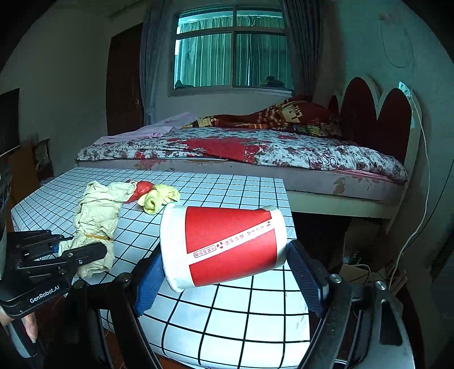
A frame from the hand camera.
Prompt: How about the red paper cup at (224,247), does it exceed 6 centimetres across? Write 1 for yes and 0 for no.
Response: 0

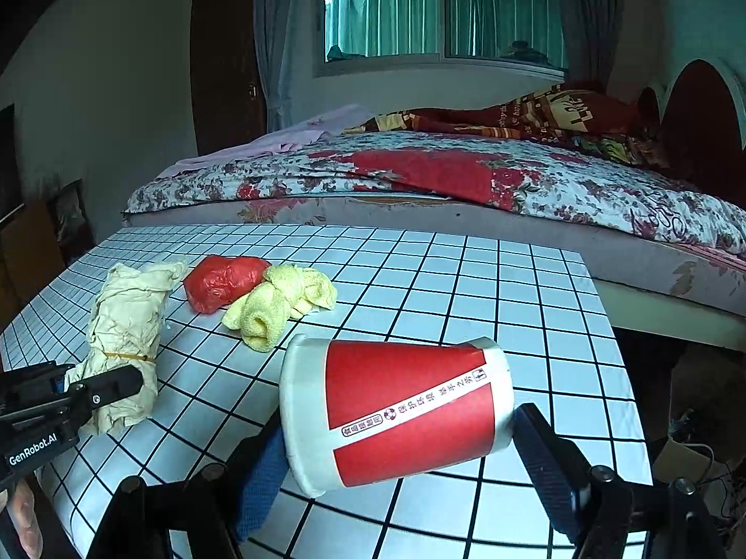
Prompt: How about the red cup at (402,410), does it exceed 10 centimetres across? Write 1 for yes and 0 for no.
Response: 0

